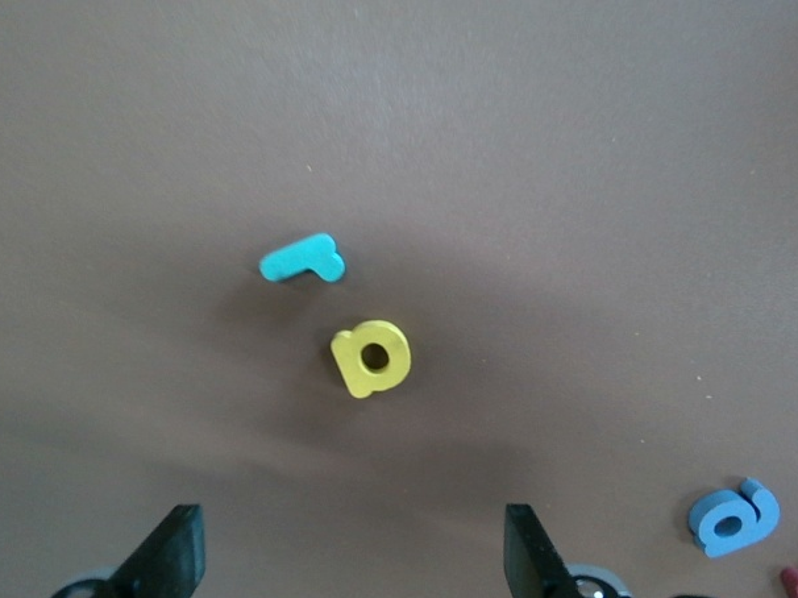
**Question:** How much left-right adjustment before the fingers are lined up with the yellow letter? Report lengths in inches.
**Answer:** Right 0.3 inches

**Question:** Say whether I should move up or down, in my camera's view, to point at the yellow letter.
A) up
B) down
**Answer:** A) up

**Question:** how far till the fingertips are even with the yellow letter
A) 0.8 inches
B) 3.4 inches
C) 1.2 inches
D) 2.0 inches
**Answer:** A) 0.8 inches

